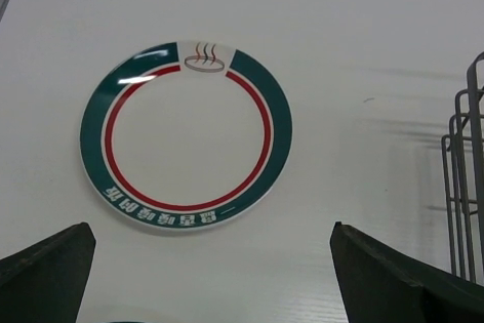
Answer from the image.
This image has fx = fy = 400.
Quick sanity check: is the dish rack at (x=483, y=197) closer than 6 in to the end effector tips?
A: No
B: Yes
A
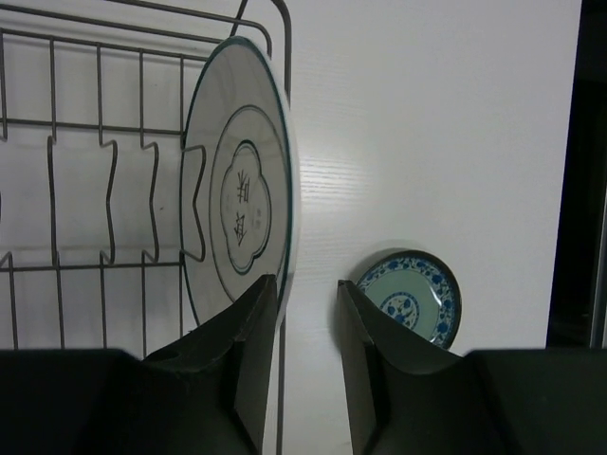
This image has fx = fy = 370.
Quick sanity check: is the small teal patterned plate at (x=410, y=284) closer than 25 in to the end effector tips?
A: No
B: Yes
B
